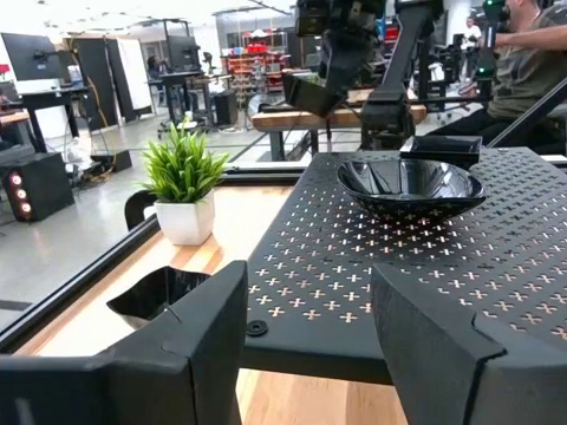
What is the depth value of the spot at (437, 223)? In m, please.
Depth: 0.252 metres.
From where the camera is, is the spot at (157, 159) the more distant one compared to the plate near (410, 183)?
yep
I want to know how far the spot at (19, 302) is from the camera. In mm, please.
It's roughly 2216 millimetres from the lens.
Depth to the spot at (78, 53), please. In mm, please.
Close to 4219 millimetres.
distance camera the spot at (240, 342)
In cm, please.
Looks like 9.2 centimetres.
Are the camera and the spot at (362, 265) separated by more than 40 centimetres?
nope
